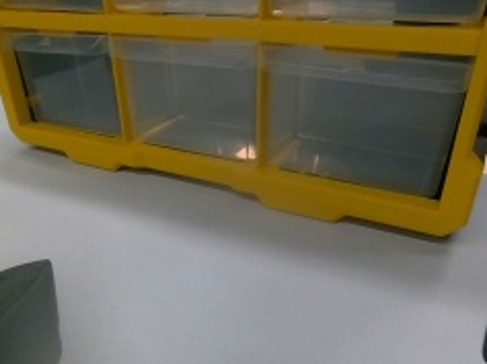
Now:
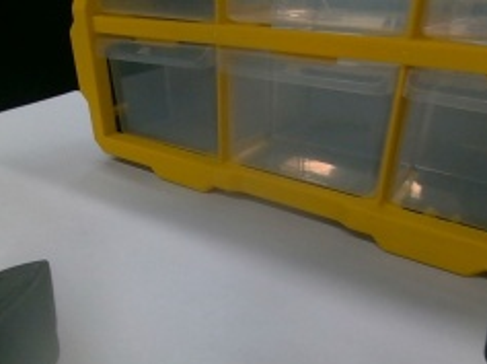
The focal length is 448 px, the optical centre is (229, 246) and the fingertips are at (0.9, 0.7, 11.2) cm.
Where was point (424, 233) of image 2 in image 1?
[296, 188]
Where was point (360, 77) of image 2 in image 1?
[229, 55]
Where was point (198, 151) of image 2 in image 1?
[107, 133]
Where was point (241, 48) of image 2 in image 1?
[129, 35]
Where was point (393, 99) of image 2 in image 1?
[256, 72]
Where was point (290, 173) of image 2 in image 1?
[186, 147]
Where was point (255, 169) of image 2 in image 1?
[156, 146]
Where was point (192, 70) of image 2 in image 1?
[91, 58]
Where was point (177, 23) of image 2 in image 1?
[72, 15]
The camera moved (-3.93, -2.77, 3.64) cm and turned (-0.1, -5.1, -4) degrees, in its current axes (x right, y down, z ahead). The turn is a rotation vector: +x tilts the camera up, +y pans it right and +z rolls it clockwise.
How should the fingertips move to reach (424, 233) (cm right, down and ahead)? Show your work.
In image 1: (296, 188)
Lens distortion: small
Corrected for the turn = (296, 188) rotated by (0.1, 5.1, 4) degrees = (341, 192)
Parallax in x = 341 - 424 = -83 px
Pixels from centre = 341 - 229 = 112 px
Depth = (focal length * move right - pixels from centre * move ahead) / parallax = (448 * (-3.93) - 112 * 3.64) / (-83) = (-1760.64 - 407.68) / (-83) = -2168.32 / (-83) = 26.1 cm
Right of the camera = (x - centre x) * depth / focal length = (424 - 229) * 26.1 / 448 = 11.4 cm
Down from the camera = (y - centre y) * depth / focal length = (233 - 246) * 26.1 / 448 = -0.8 cm
From the fingertips = (right, down, depth) - fingertips = (11.4, -0.8, 26.1) - (0.9, 0.7, 11.2) = (10.5, -1.5, 14.9) cm
Between the fingers? no
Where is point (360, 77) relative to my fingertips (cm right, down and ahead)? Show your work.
In image 1: (229, 55)
Lens distortion: small
Corrected for the turn = (229, 55) rotated by (0.1, 5.1, 4) degrees = (282, 55)
Parallax in x = 282 - 360 = -78 px
Pixels from centre = 282 - 229 = 53 px
Depth = (focal length * move right - pixels from centre * move ahead) / parallax = (448 * (-3.93) - 53 * 3.64) / (-78) = (-1760.64 - 192.92) / (-78) = -1953.56 / (-78) = 25.0 cm
Right of the camera = (x - centre x) * depth / focal length = (360 - 229) * 25.0 / 448 = 7.3 cm
Down from the camera = (y - centre y) * depth / focal length = (77 - 246) * 25.0 / 448 = -9.4 cm
From the fingertips = (right, down, depth) - fingertips = (7.3, -9.4, 25.0) - (0.9, 0.7, 11.2) = (6.4, -10.1, 13.8) cm
Between the fingers? no
